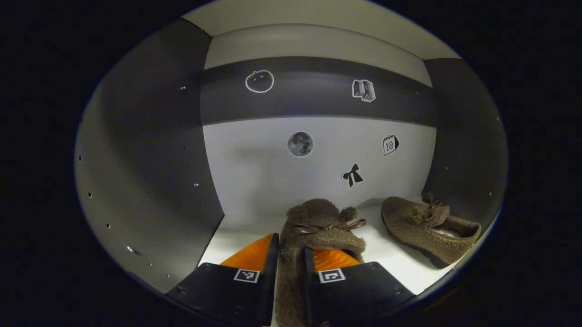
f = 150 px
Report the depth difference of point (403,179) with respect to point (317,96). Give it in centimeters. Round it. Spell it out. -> six centimetres
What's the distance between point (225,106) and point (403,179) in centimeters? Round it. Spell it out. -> thirty-eight centimetres
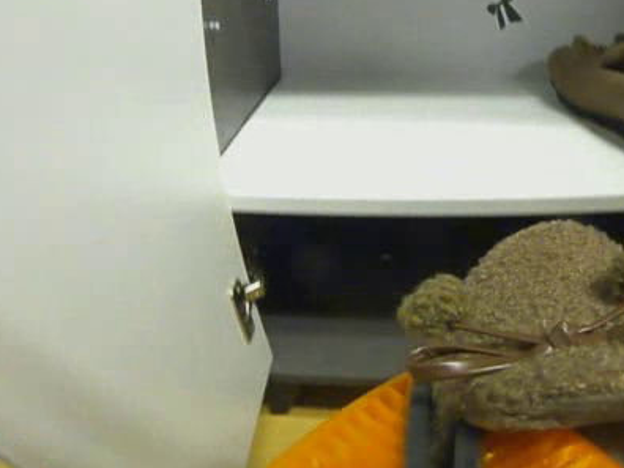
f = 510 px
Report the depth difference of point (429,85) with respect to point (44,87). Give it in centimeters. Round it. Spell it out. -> thirty-six centimetres
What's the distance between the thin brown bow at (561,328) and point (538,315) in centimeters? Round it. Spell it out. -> one centimetre
